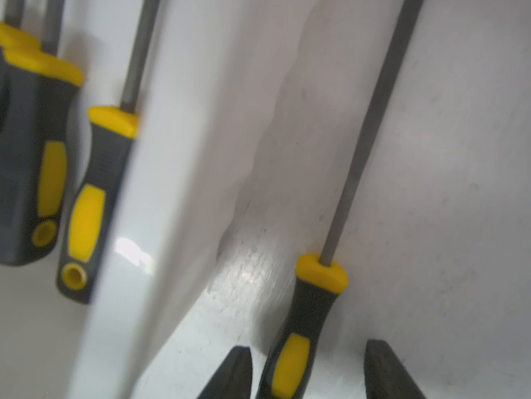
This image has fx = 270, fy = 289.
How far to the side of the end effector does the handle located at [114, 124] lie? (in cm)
left: 5.0
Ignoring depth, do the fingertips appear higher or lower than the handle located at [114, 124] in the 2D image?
lower
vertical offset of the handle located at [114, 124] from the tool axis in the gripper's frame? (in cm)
up: 7.0
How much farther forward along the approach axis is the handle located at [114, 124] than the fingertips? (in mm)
11
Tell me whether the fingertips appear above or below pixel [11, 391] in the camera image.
above
